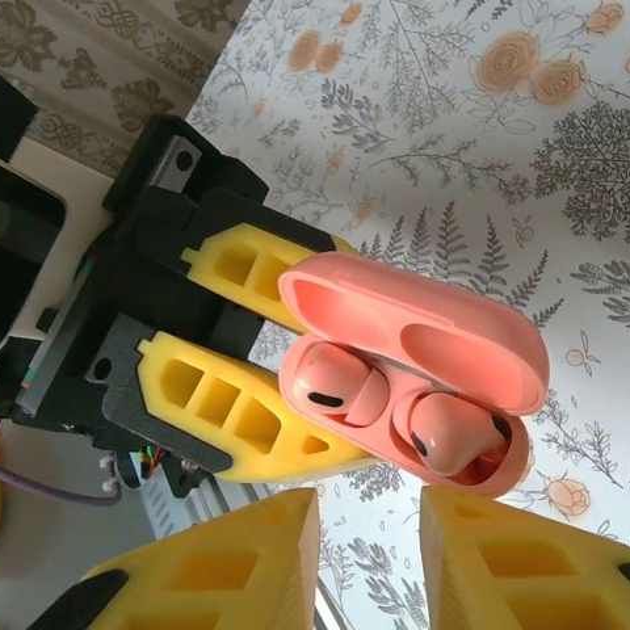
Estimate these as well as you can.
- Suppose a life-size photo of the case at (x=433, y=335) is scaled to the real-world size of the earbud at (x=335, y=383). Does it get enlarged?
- no
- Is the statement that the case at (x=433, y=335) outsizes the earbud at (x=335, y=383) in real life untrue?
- no
